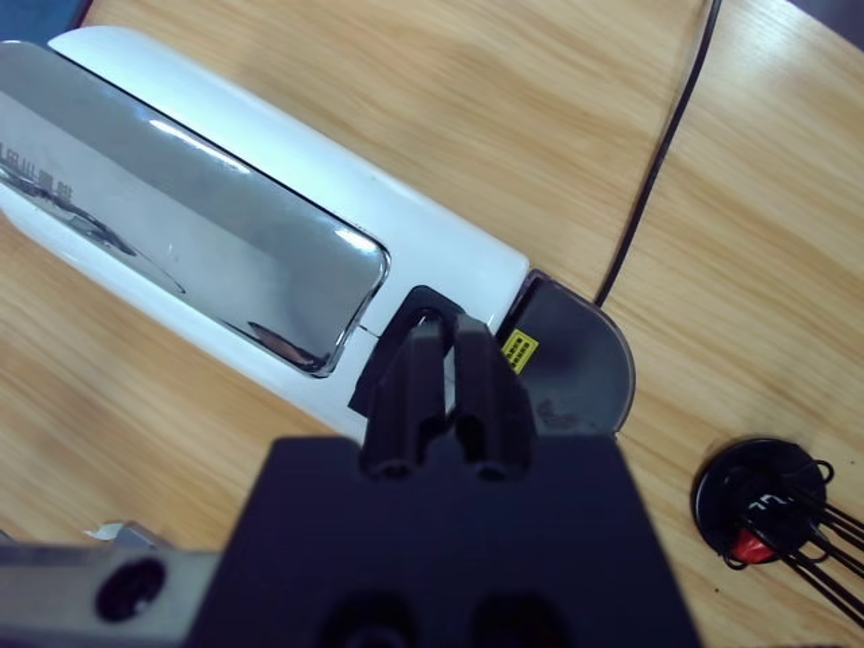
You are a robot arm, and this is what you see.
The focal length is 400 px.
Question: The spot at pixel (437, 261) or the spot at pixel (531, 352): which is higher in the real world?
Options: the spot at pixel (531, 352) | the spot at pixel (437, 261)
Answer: the spot at pixel (437, 261)

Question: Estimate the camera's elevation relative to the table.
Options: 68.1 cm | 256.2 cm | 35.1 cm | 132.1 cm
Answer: 35.1 cm

